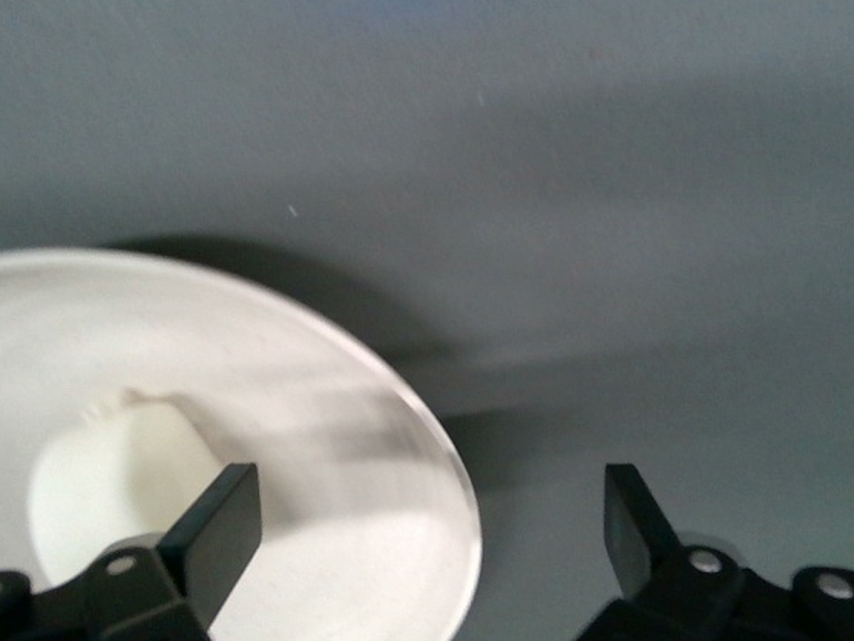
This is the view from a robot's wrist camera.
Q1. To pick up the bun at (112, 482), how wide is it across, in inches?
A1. ~1.5 inches

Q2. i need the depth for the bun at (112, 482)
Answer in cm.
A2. ~18.0 centimetres

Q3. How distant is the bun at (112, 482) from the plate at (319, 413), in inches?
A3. ~2.6 inches

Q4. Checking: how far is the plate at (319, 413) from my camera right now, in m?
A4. ~0.184 metres

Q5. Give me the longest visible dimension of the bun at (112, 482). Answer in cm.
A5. ~6.0 centimetres

